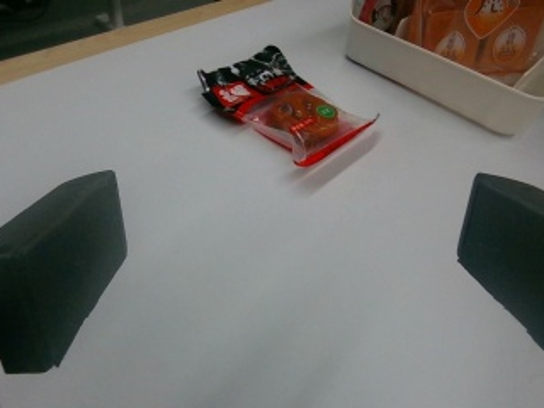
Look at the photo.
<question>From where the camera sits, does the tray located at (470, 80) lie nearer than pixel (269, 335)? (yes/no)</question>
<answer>no</answer>
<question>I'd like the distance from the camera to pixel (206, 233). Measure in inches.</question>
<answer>~9.8 inches</answer>
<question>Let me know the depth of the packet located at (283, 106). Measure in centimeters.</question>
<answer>~32.6 centimeters</answer>
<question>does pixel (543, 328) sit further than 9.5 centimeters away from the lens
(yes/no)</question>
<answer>no</answer>
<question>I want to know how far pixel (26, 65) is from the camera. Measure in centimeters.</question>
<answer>~37.6 centimeters</answer>
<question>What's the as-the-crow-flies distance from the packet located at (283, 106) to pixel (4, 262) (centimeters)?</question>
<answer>~29.1 centimeters</answer>
